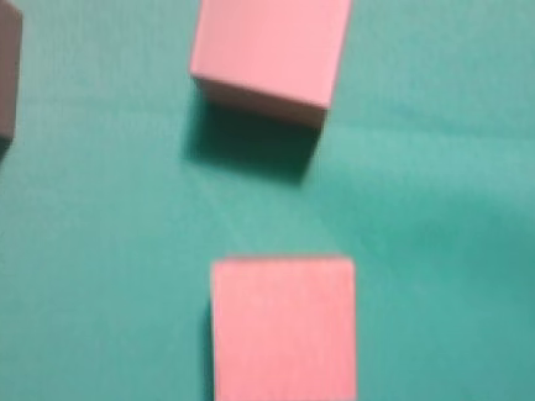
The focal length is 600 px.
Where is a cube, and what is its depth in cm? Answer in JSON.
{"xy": [284, 332], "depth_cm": 12.6}
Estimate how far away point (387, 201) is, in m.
0.160
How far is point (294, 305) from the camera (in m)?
0.126
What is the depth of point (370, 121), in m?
0.159
